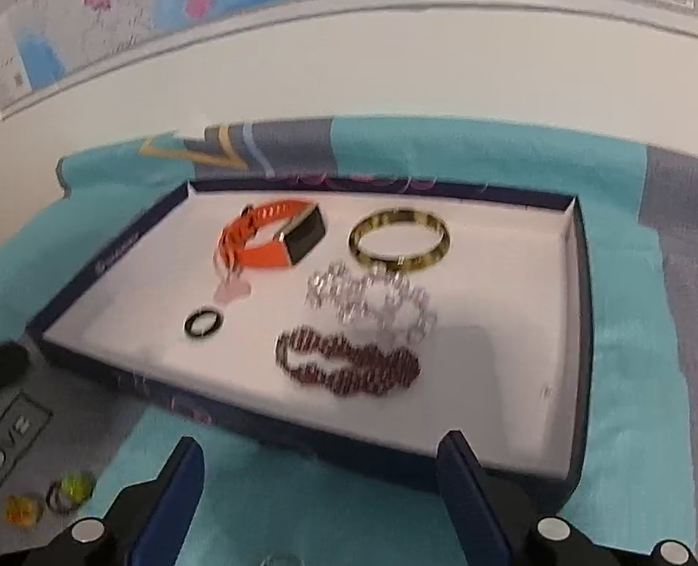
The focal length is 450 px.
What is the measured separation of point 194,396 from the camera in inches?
6.60

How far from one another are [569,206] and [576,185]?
0.228 feet

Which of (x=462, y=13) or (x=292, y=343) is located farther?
(x=462, y=13)

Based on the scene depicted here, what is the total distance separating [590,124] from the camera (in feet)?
0.937

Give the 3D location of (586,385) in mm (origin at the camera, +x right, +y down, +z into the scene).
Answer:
(86, 34, 141)

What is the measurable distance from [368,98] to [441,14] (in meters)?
0.098

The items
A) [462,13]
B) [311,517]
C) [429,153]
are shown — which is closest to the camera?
[311,517]

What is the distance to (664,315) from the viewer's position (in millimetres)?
194

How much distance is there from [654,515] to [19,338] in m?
0.399

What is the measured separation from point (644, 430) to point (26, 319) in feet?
1.335

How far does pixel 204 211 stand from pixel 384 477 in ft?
0.889

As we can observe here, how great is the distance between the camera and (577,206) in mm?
232

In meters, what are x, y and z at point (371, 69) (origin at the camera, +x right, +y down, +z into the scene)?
(0.020, -0.175, 0.334)

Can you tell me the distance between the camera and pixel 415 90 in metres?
0.330

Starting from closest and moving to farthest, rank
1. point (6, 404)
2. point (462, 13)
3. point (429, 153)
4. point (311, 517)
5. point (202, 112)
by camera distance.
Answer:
point (311, 517) < point (6, 404) < point (462, 13) < point (429, 153) < point (202, 112)

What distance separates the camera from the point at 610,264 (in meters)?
0.230

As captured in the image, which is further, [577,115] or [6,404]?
[577,115]

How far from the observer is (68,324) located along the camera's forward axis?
9.76 inches

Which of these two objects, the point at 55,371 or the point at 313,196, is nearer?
the point at 55,371

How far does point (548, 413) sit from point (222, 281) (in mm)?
197

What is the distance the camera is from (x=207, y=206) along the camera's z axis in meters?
0.349

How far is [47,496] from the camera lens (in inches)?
6.36

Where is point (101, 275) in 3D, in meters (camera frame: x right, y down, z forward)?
(-0.171, -0.009, 0.276)
